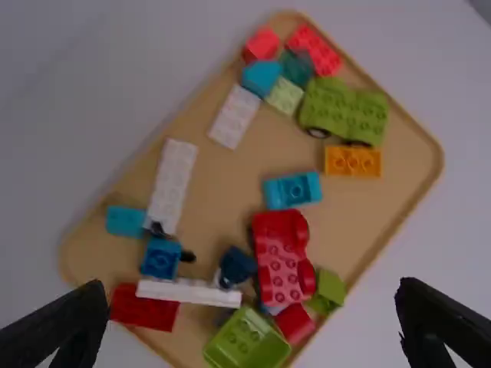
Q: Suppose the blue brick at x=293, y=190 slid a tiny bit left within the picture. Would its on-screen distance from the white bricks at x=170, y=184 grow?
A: no
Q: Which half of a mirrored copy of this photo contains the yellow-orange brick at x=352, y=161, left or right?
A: left
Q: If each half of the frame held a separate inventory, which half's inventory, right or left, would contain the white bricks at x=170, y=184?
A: left
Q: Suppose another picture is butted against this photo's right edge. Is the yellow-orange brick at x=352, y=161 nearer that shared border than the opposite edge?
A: yes
